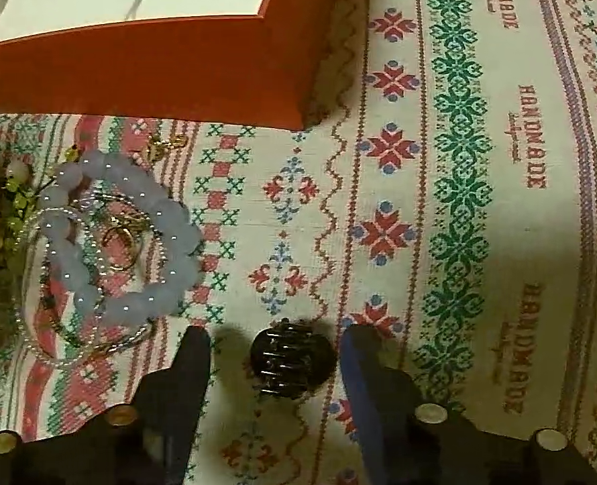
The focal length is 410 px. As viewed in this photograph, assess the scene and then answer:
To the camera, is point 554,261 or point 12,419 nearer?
point 554,261

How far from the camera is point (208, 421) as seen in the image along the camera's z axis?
122 millimetres

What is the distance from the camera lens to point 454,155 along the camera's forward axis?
0.12m

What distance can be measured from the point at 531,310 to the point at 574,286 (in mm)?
16

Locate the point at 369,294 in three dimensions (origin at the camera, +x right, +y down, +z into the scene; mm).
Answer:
(21, 16, 122)

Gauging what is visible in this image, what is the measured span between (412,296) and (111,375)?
107 millimetres

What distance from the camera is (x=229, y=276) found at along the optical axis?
0.432ft

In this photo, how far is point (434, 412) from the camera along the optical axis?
7.8cm

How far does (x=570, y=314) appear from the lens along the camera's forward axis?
105mm

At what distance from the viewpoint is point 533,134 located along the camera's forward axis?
0.12 metres

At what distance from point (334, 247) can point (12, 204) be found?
0.471 ft

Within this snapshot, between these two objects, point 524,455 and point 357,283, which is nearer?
point 524,455

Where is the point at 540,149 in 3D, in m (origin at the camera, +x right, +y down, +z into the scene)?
(0.080, -0.029, 0.116)

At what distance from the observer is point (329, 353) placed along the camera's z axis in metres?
0.12

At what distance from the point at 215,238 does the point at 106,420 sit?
0.07 m

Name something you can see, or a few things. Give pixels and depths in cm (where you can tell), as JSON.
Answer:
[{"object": "pale lilac bead bracelet", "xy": [140, 229]}, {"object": "patterned tablecloth", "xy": [543, 161], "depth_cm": 11.5}]

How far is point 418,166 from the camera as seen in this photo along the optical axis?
0.409 ft

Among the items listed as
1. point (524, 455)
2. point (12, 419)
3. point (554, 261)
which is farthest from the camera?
point (12, 419)
